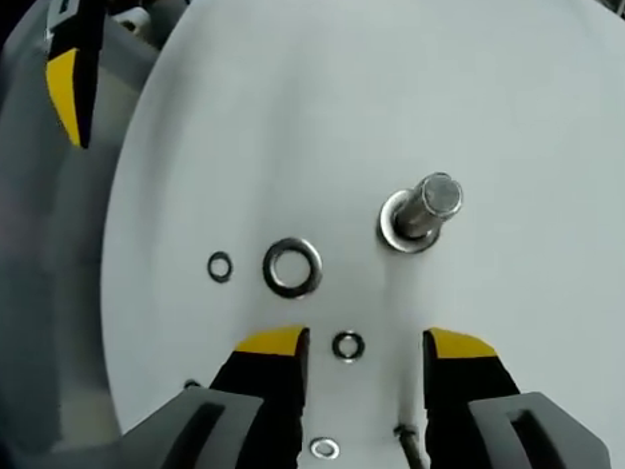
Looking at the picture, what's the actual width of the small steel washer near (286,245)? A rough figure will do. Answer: 3 centimetres
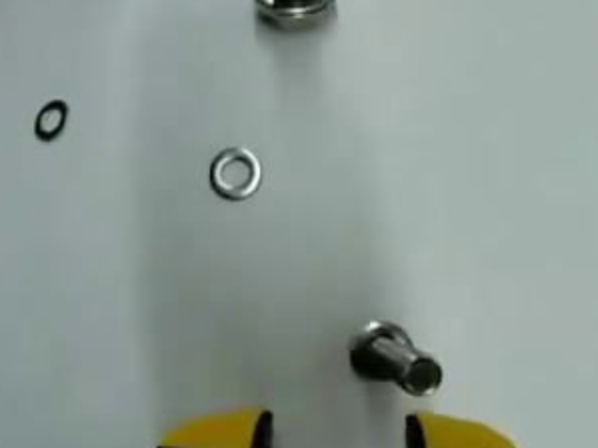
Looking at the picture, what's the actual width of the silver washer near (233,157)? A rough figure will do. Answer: 2 centimetres
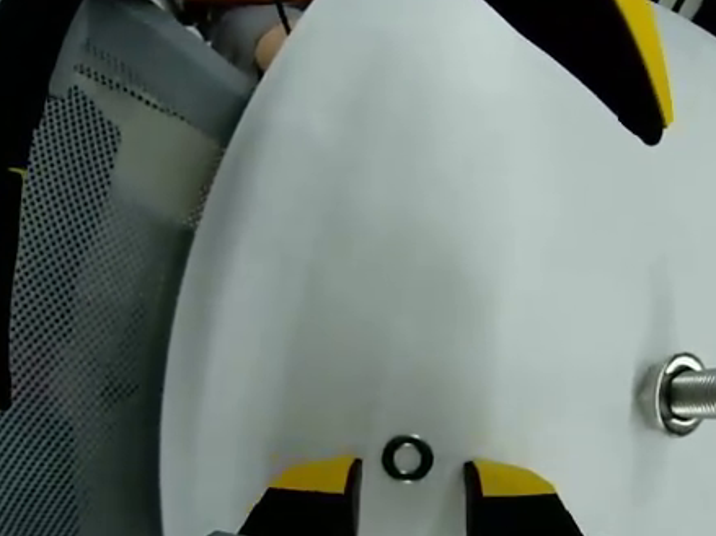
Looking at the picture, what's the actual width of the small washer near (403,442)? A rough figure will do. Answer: 2 centimetres
